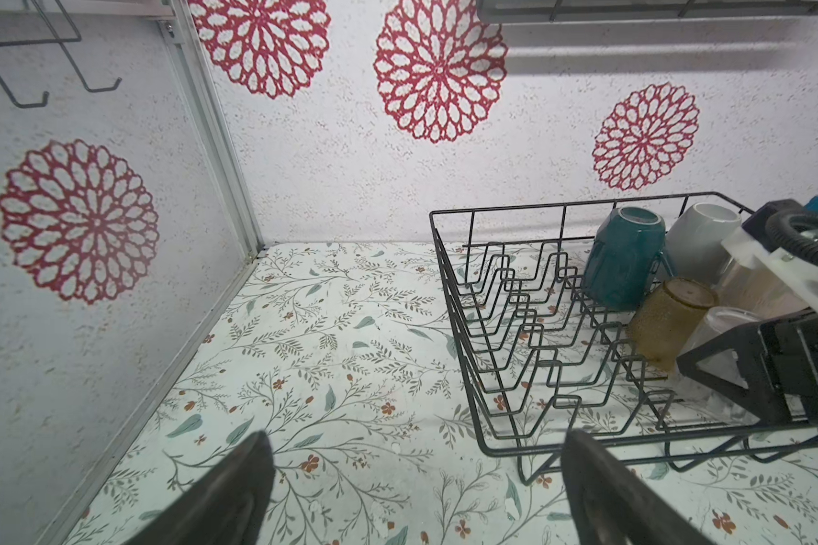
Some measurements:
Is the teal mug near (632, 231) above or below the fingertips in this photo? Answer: Above
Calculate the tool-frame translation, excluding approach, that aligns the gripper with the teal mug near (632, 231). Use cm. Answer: 24.5 right / 5.0 down
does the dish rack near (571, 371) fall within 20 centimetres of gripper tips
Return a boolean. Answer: False
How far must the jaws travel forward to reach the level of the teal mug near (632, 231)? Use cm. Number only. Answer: 29.6
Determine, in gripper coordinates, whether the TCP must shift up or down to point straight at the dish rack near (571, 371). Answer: down
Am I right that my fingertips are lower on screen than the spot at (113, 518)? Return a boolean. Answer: False
